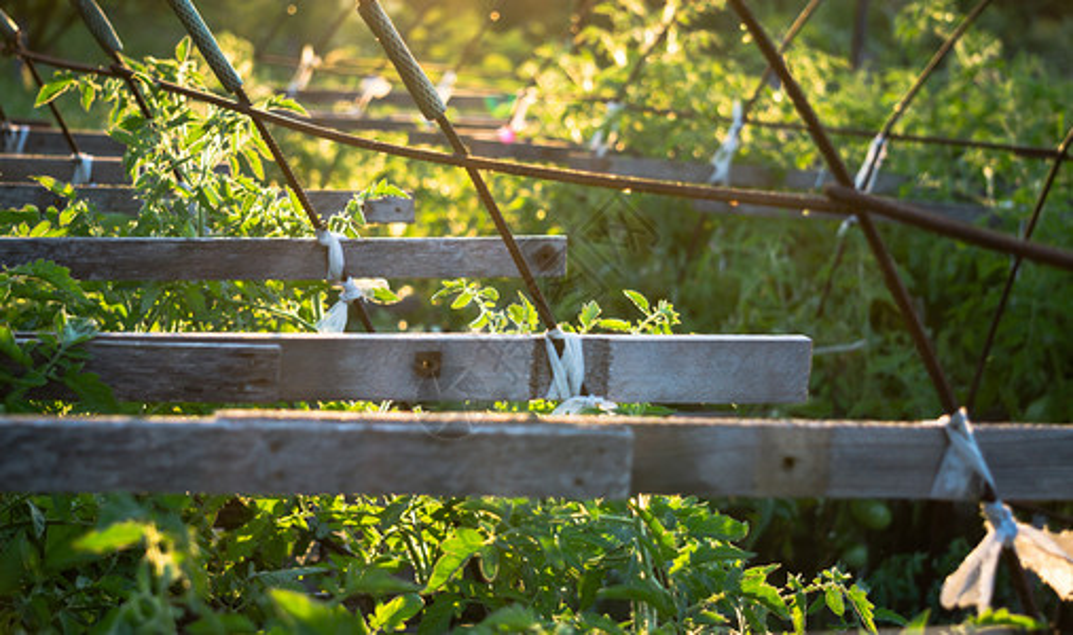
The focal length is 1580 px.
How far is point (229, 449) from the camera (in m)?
1.07
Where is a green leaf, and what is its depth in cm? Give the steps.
Position in the image: (113, 538)
Opposite edges: (75, 547), (144, 530)
Size in the image = sqrt((144 - 75)**2 + (547 - 530)**2) = 71 px
Actual size ~ 4.5 cm
Depth = focal length * actual size / size in the image = 1580 * 4.5 / 71 = 100.1 cm
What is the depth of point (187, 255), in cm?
153.5
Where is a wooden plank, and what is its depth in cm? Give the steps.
Position in the image: (500, 365)
Opposite edges: (94, 358), (805, 371)
Size in the image = sqrt((805 - 94)**2 + (371 - 358)**2) = 711 px
Actual size ~ 60.1 cm
Depth = focal length * actual size / size in the image = 1580 * 60.1 / 711 = 133.6 cm
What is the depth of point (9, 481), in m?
1.06
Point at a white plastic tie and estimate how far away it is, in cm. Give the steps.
Position in the image: (959, 462)
Opposite edges: (959, 411), (961, 498)
Size in the image = sqrt((961 - 959)**2 + (498 - 411)**2) = 87 px
Actual size ~ 6.3 cm
Depth = focal length * actual size / size in the image = 1580 * 6.3 / 87 = 114.4 cm
